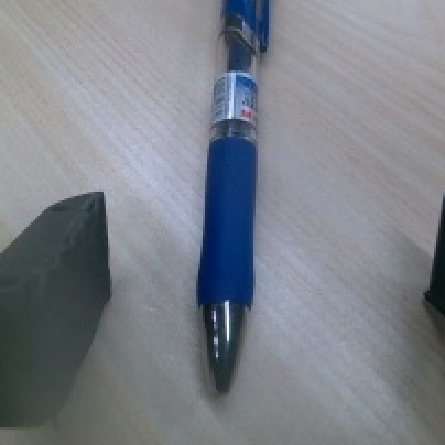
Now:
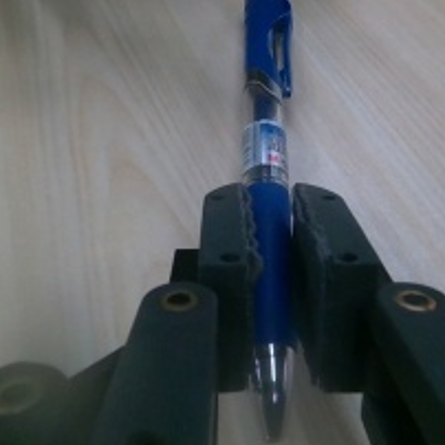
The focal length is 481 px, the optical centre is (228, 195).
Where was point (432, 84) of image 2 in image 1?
[120, 25]
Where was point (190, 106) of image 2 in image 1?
out of view
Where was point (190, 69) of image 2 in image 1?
out of view
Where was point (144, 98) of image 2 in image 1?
out of view
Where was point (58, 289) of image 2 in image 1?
out of view
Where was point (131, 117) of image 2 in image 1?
out of view
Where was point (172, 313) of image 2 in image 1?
on the gripper
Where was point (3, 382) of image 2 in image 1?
on the gripper
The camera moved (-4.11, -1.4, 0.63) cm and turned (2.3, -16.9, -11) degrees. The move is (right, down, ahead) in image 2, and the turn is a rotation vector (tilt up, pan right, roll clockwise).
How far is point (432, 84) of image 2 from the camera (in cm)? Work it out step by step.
Same point in image 1: (120, 25)
Lens distortion: small
With the camera's turn undone = (120, 25) rotated by (-2.3, 16.9, 11) degrees = (295, 45)
Shift in x = 295 - 432 = -137 px
Pixels from centre = 295 - 228 = 67 px
Depth = (focal length * move right - pixels from centre * move ahead) / shift = (481 * (-4.11) - 67 * 0.63) / (-137) = (-1976.91 - 42.21) / (-137) = -2019.12 / (-137) = 14.7 cm
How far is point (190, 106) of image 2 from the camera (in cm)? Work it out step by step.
Same point in image 1: out of view, so can't triangulate
Depth ≈ 15.6 cm
